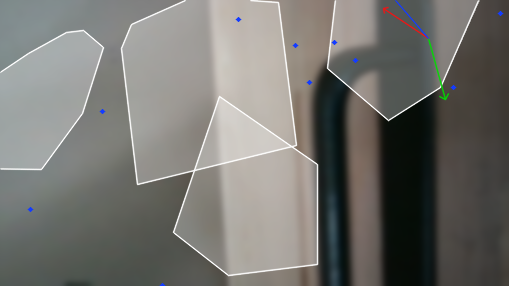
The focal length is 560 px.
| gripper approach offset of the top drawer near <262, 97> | 6.3 inches |
